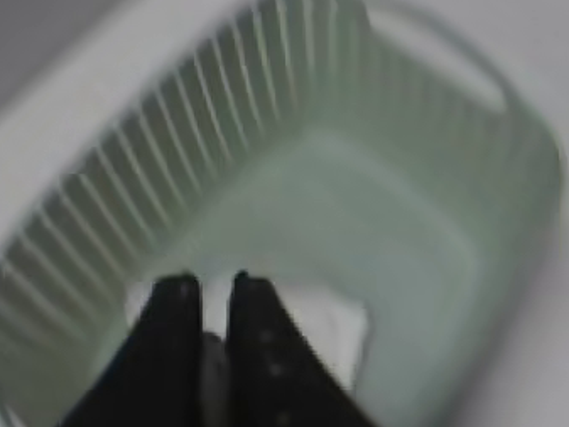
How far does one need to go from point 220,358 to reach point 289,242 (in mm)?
324

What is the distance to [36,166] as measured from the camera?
0.462 meters

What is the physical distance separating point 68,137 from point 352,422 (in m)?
0.414

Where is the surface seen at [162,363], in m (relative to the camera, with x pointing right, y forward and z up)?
(-0.014, 0.094, -0.017)

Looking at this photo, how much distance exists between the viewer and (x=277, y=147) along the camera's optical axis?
1.457ft

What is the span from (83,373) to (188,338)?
1.065ft

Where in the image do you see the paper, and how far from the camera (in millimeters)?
(333, 329), 399 millimeters

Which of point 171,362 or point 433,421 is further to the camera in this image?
point 433,421

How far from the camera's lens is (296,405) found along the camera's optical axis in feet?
0.286

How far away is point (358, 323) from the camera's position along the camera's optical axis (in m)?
0.401

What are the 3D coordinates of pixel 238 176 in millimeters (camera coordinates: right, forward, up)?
(-24, 439, 19)

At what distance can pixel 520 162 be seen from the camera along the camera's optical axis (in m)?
0.374

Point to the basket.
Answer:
(162, 166)

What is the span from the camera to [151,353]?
9.6cm

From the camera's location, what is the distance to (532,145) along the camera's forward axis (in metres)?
0.360

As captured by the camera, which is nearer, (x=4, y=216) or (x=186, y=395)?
(x=186, y=395)

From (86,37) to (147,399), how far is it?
457mm

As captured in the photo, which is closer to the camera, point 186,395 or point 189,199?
point 186,395

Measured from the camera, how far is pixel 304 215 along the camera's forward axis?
0.431 meters
